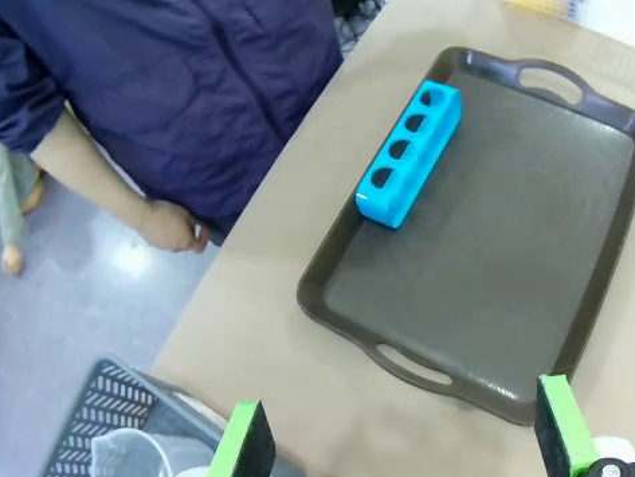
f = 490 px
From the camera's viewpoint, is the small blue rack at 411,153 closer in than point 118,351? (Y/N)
Y

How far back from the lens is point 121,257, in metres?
1.801

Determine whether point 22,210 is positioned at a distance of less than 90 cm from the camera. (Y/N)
N

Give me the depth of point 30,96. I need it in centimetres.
51.9

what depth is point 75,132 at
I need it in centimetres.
62.0

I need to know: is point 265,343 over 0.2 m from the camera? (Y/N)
Y

